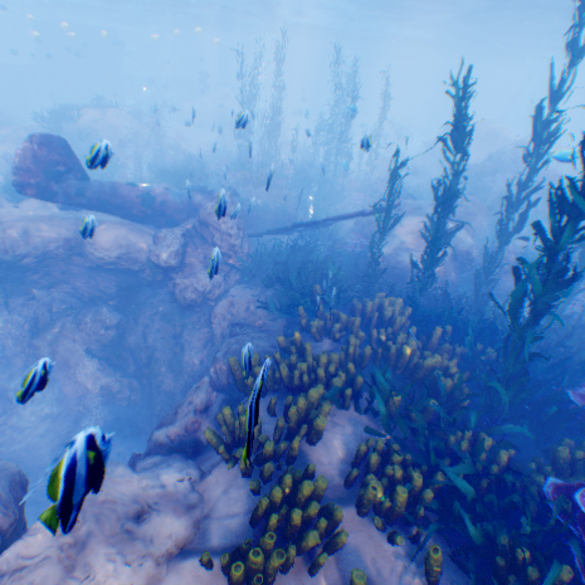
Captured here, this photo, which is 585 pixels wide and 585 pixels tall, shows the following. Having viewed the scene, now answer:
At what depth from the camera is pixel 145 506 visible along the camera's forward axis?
15.6 feet

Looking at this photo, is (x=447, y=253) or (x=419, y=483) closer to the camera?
(x=419, y=483)

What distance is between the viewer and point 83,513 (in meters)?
4.32

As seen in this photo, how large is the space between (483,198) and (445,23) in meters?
22.4

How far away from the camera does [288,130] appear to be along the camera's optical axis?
45.6 metres

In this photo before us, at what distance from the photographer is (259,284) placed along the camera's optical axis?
466 inches

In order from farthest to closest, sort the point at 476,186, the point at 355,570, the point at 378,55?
1. the point at 378,55
2. the point at 476,186
3. the point at 355,570

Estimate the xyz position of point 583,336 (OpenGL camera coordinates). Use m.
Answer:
(6.80, -1.02, -10.20)

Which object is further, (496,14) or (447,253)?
(496,14)

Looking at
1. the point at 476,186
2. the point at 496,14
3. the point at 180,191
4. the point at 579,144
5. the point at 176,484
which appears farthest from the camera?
the point at 496,14

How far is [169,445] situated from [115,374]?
713cm

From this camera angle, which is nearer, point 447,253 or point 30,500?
point 447,253

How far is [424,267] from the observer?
9391mm

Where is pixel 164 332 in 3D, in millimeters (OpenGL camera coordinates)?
(-3967, -1223, -12051)

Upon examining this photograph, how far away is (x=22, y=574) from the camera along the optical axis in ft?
13.2

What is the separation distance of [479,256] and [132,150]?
2162cm

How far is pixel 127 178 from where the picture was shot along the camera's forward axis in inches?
820

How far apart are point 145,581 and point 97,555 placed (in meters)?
0.56

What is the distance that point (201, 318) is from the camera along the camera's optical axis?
38.9 feet

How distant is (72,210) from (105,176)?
859cm

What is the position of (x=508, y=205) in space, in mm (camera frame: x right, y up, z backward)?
(5104, 2088, -10056)

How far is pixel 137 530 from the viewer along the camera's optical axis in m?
4.46

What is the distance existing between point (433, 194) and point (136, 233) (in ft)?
28.5
